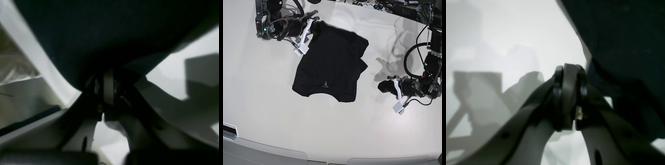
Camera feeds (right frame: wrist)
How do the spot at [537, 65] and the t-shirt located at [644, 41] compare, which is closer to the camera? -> The spot at [537, 65]
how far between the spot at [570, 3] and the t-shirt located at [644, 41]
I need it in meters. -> 0.128 m
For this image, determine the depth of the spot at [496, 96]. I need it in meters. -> 0.183 m
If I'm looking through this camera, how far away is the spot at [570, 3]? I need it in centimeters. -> 19.2 cm
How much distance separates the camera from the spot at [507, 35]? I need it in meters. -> 0.179 m
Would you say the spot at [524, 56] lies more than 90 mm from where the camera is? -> Yes
